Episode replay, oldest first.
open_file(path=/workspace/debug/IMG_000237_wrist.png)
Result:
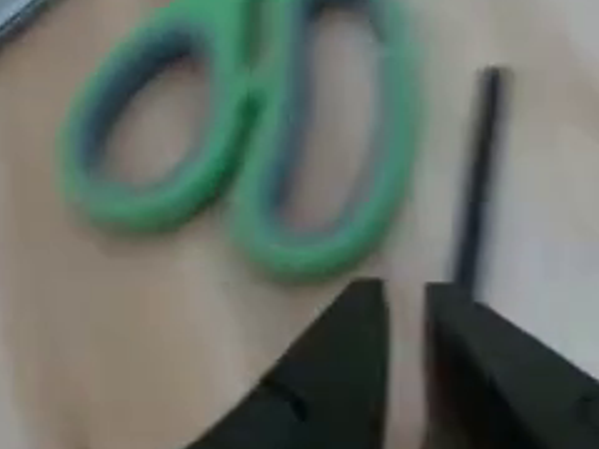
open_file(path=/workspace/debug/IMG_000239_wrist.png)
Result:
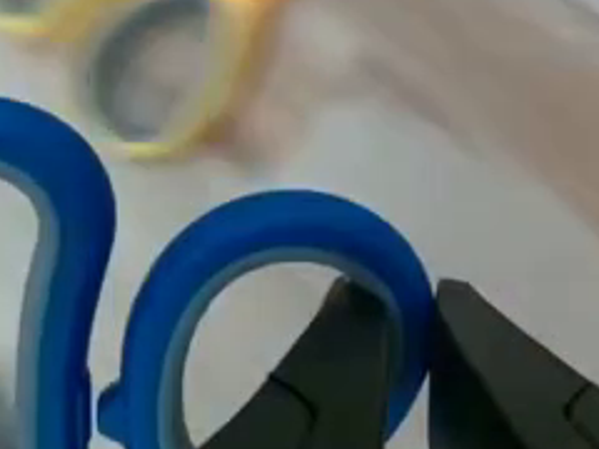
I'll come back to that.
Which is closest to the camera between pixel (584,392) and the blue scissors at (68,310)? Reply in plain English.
Looking at pixel (584,392) and the blue scissors at (68,310), what sits nearer the lens is pixel (584,392).
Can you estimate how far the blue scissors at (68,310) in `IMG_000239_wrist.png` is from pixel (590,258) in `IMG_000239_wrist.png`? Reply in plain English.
As the crow flies, pixel (590,258) in `IMG_000239_wrist.png` to the blue scissors at (68,310) in `IMG_000239_wrist.png` is 11.5 cm.
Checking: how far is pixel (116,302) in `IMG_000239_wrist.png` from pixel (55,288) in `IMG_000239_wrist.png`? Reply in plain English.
The distance of pixel (116,302) in `IMG_000239_wrist.png` from pixel (55,288) in `IMG_000239_wrist.png` is about 10.7 cm.
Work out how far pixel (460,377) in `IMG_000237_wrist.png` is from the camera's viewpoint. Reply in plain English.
From where the picture was taken, pixel (460,377) in `IMG_000237_wrist.png` is about 8.4 cm away.
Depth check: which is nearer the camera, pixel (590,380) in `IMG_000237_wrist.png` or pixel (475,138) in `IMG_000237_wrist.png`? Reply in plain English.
Of pixel (590,380) in `IMG_000237_wrist.png` and pixel (475,138) in `IMG_000237_wrist.png`, the camera is closer to pixel (590,380) in `IMG_000237_wrist.png`.
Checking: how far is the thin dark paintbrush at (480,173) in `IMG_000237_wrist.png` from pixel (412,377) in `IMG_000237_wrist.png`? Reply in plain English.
The Euclidean distance from the thin dark paintbrush at (480,173) in `IMG_000237_wrist.png` to pixel (412,377) in `IMG_000237_wrist.png` measures 4.4 cm.
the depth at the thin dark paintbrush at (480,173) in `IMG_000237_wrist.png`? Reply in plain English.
In camera coordinates, the thin dark paintbrush at (480,173) in `IMG_000237_wrist.png` has a depth of 16.5 cm.
